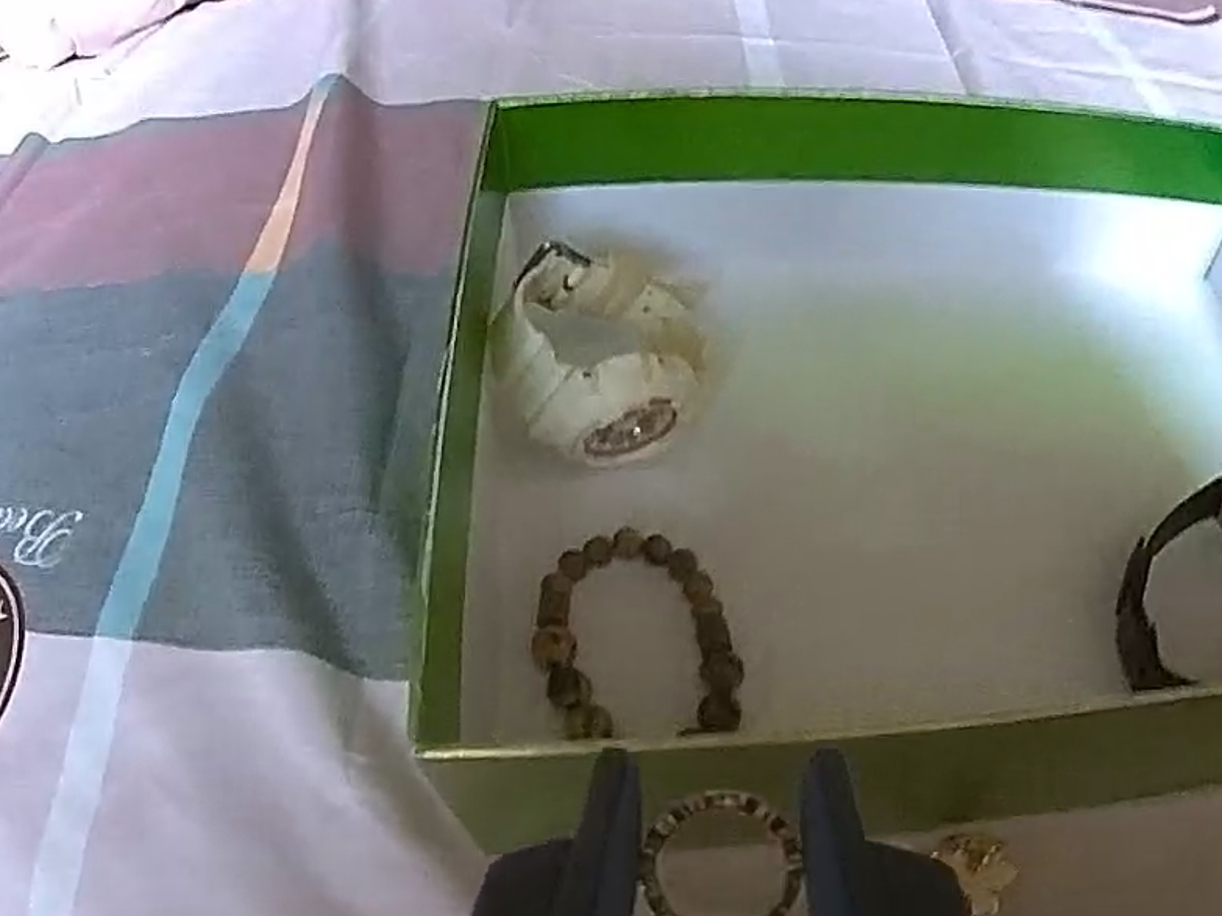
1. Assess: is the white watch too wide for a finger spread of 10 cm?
nope
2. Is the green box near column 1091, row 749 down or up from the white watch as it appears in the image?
down
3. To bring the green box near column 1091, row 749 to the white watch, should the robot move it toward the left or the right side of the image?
left
